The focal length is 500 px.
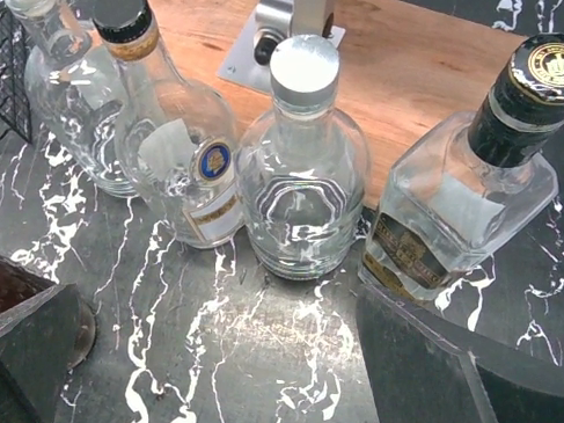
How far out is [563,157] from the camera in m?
0.483

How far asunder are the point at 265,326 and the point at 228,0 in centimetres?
35.0

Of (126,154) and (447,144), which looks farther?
(126,154)

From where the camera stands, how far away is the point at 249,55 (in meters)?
0.516

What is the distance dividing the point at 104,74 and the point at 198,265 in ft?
0.612

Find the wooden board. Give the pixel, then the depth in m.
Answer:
[415, 73], 0.507 m

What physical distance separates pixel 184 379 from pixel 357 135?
24.8 centimetres

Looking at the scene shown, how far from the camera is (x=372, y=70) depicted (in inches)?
20.06

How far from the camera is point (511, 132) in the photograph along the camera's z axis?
0.673ft

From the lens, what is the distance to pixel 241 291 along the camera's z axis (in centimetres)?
44.3

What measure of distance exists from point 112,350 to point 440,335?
0.384 meters

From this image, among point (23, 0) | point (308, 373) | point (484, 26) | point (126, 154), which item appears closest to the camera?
point (23, 0)

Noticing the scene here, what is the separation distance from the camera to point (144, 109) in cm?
29.7

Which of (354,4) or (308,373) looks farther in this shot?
(354,4)

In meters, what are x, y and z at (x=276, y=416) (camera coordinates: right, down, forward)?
(-0.006, 0.167, 0.404)

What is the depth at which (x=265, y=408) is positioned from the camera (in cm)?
40.6

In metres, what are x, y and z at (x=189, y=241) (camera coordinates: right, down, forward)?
(-0.083, 0.027, 0.442)

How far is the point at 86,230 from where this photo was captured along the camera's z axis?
0.468m
